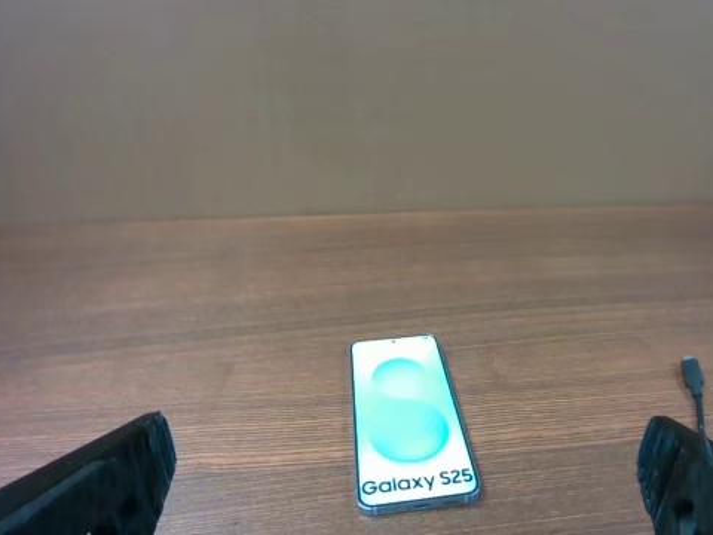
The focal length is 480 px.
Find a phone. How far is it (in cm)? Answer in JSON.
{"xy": [418, 474], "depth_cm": 27.9}
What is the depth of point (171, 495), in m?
0.272
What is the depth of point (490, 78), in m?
0.557
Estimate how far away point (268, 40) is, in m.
0.511
